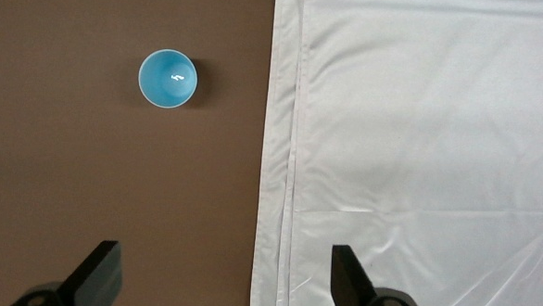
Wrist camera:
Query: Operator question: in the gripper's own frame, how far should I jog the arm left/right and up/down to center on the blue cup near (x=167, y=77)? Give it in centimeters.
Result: Move the gripper 11.6 centimeters left and 10.1 centimeters up.
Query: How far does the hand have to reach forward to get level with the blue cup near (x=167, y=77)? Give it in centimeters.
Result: Close to 39.5 centimeters.
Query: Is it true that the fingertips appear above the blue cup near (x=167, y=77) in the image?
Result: No.
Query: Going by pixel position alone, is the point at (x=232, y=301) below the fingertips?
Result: Yes.
